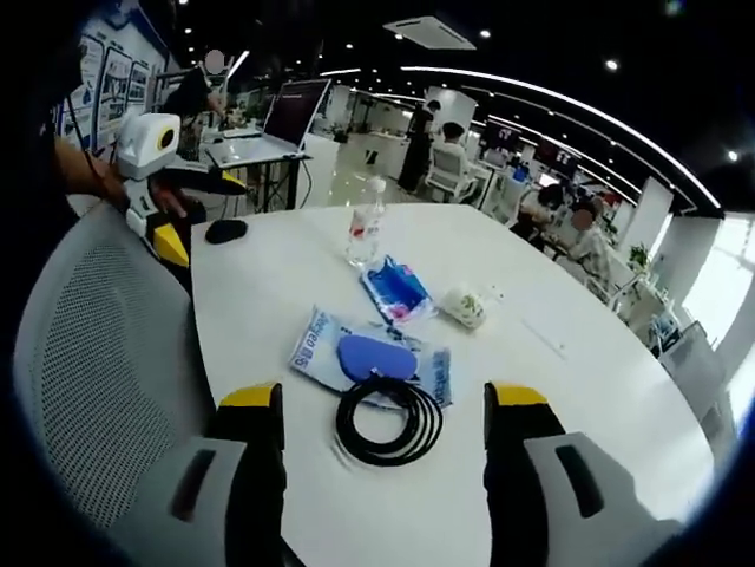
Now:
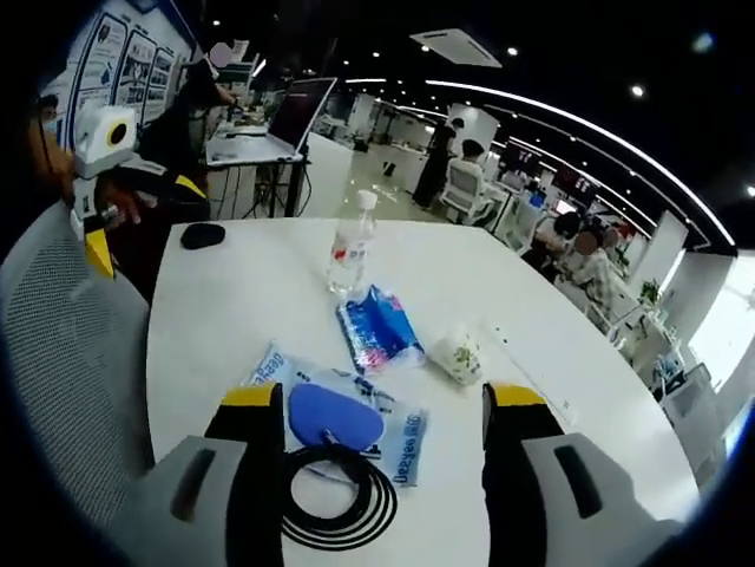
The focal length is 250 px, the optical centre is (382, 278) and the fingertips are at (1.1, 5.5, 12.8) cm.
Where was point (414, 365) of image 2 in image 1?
[430, 315]
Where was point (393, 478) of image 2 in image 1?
[434, 398]
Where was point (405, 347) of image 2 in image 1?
[423, 299]
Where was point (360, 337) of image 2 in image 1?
[383, 298]
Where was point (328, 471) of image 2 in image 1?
[380, 401]
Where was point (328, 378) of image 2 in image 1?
[366, 329]
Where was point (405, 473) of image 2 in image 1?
[440, 395]
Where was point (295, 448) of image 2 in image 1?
[350, 386]
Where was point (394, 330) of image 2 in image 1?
[411, 289]
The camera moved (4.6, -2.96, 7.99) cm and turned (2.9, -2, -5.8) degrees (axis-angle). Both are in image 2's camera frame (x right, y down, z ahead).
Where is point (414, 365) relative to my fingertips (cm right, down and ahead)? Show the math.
Same point in image 1: (430, 315)
Lens distortion: too large to triangulate
Estimated depth: about 35.2 cm
Right of the camera: about 4.8 cm
Down from the camera: about 12.8 cm
From the fingertips = (right, down, depth) - fingertips = (4.8, 12.8, 35.2) - (1.1, 5.5, 12.8) = (3.7, 7.3, 22.4) cm
Between the fingers? no
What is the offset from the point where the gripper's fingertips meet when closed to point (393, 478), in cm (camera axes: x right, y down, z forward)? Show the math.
Same point in image 1: (434, 398)
Lens distortion: too large to triangulate
Estimated depth: about 19.6 cm
Right of the camera: about 1.2 cm
Down from the camera: about 20.7 cm
From the fingertips = (right, down, depth) - fingertips = (1.2, 20.7, 19.6) - (1.1, 5.5, 12.8) = (0.1, 15.2, 6.8) cm
Between the fingers? no
